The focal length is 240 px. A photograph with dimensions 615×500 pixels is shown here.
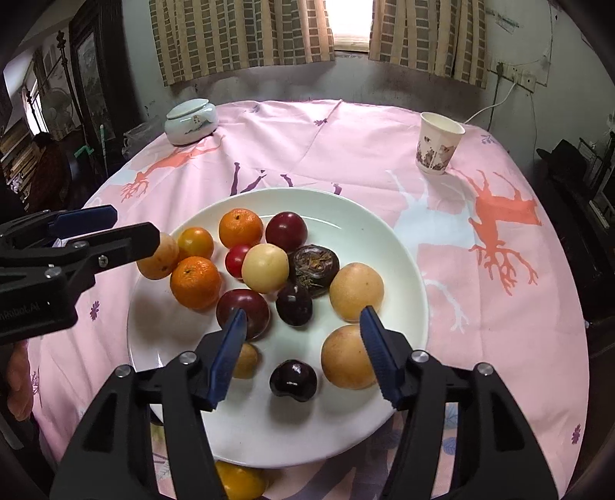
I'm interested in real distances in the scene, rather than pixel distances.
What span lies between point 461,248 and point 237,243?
0.23 m

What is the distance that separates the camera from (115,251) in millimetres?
80

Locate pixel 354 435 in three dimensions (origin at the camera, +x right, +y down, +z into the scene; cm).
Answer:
(3.0, 11.1, 10.9)

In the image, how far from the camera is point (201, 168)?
0.37m

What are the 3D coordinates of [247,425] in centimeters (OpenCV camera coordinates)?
(-4.1, 12.6, 13.4)

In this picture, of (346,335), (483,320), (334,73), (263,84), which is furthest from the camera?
(263,84)

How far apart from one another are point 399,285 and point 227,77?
1.24 meters

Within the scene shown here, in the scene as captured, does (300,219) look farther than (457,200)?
No

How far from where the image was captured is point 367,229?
219 millimetres

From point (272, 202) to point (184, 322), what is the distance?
0.503ft

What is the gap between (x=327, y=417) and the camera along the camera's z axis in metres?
0.13

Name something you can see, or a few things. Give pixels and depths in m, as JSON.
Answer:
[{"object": "round white ceramic plate", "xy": [407, 269], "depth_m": 0.182}, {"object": "patterned paper cup", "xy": [439, 147], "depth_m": 0.272}, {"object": "pale lidded jar", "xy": [190, 120], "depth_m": 0.416}]

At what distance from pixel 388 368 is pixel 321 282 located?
0.380 ft

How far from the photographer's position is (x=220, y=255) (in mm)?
233

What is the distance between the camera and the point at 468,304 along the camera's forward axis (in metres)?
0.18

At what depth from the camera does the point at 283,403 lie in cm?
14.6

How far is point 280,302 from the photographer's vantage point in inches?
6.65

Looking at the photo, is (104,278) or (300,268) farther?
(104,278)
